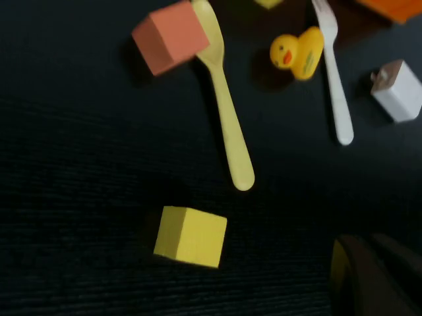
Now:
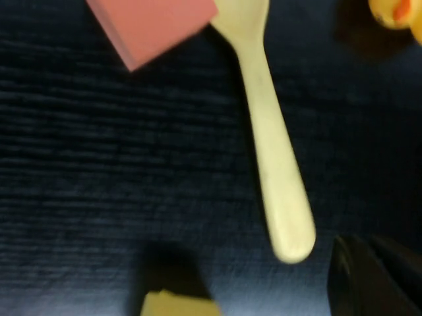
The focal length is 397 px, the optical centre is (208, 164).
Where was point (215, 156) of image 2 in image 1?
[198, 127]
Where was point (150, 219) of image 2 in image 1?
[164, 161]
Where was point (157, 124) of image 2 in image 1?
[167, 106]
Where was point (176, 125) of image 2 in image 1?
[177, 108]
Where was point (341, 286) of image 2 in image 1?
on the gripper
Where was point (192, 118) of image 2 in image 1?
[185, 105]
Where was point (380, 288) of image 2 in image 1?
on the gripper
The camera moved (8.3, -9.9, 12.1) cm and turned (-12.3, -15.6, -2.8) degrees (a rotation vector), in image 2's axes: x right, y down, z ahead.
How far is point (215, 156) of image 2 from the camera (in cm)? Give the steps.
In image 1: (198, 127)
Lens distortion: small
Corrected for the turn = (198, 127) rotated by (12.3, 15.6, 2.8) degrees = (315, 37)
Shift in y = 37 - 156 = -119 px
Pixels from centre = 37 - 164 = -127 px
Depth = (focal length · move down - pixels from centre · move ahead) / shift = (397 · (-9.9) - (-127) · 12.1) / (-119) = (-3930.3 - (-1536.7)) / (-119) = -2393.6 / (-119) = 20.1 cm
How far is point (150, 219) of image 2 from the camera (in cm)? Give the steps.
In image 1: (164, 161)
Lens distortion: small
Corrected for the turn = (164, 161) rotated by (12.3, 15.6, 2.8) degrees = (276, 74)
Shift in y = 74 - 219 = -145 px
Pixels from centre = 74 - 164 = -90 px
Depth = (focal length · move down - pixels from centre · move ahead) / shift = (397 · (-9.9) - (-90) · 12.1) / (-145) = (-3930.3 - (-1089)) / (-145) = -2841.3 / (-145) = 19.6 cm
